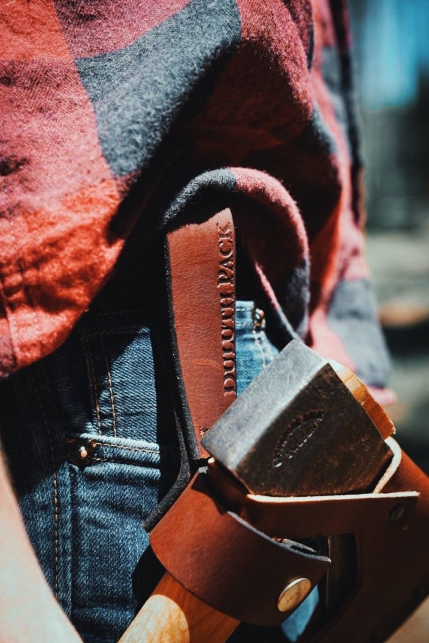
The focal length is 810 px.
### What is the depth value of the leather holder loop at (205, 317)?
41.9 cm

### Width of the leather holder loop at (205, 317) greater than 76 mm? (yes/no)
no

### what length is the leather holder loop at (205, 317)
12.0 cm

